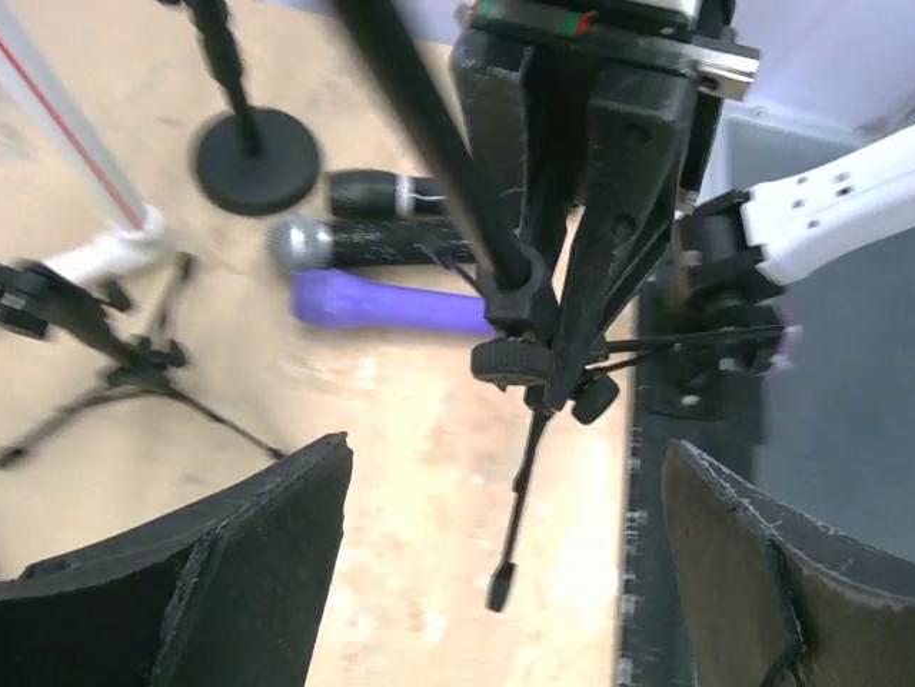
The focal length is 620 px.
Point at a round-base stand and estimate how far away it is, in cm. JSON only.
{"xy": [255, 185], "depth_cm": 52.4}
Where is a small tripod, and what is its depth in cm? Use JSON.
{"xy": [39, 301], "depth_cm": 29.3}
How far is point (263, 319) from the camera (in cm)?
50.2
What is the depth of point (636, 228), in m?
0.178
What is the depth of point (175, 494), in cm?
44.2
